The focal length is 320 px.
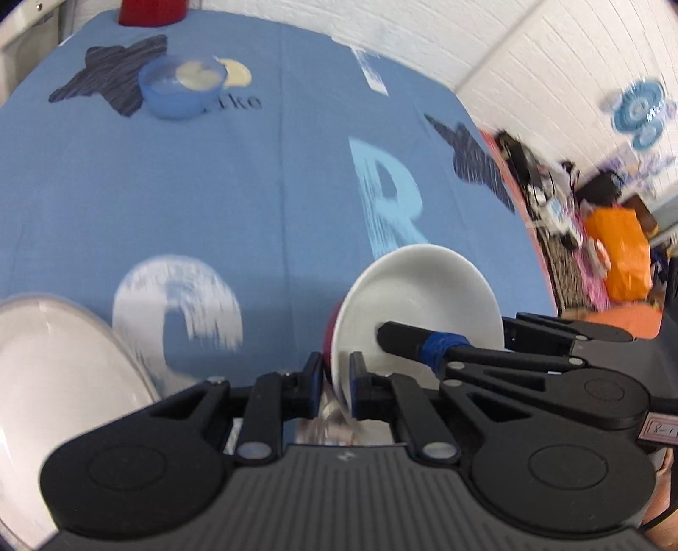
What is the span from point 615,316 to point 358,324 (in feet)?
2.945

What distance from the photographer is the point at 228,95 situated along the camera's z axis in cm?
32.0

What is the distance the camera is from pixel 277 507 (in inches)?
1.69

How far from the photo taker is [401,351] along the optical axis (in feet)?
0.545

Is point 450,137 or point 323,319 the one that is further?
point 450,137

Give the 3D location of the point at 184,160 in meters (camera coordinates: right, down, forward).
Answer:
(-0.159, -0.117, 0.259)

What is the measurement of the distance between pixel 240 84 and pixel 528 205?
784mm

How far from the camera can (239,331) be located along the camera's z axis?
226mm

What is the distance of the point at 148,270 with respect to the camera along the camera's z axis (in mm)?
208

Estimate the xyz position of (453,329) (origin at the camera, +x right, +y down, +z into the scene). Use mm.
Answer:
(65, 30, 190)

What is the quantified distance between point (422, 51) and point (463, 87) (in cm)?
16.9

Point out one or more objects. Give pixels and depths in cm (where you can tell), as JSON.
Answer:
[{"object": "white plate", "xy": [55, 382]}, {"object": "white bowl", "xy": [418, 305], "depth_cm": 19.3}]

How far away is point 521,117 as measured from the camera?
0.795 meters

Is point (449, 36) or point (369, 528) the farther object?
point (449, 36)

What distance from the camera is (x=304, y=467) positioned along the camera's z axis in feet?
0.178

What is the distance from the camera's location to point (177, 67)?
29.5 centimetres

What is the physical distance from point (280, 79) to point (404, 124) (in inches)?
8.34
